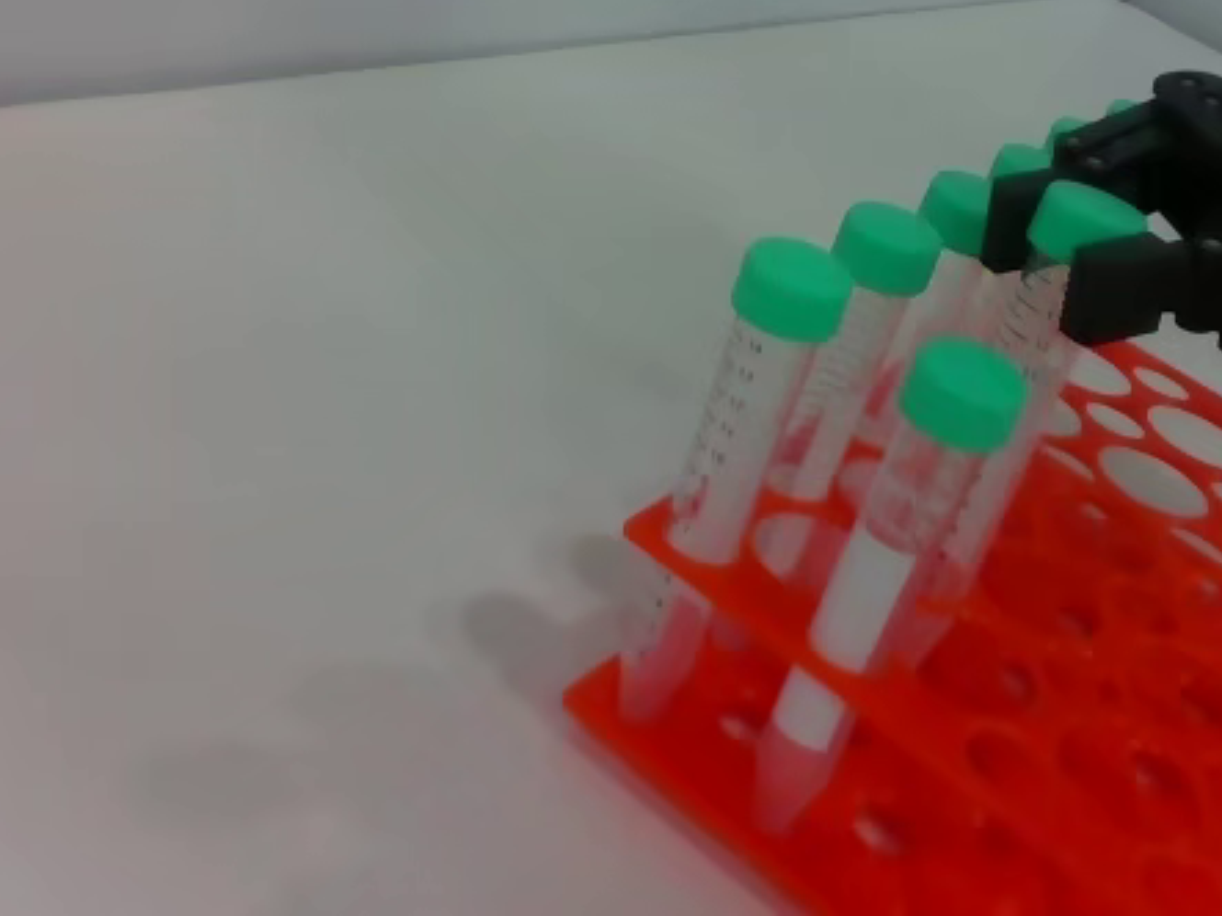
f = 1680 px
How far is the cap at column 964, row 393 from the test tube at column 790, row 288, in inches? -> 1.5 in
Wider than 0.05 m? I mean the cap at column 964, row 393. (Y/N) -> N
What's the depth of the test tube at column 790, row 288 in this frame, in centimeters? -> 31.1 cm
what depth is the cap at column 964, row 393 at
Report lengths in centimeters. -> 29.2 cm
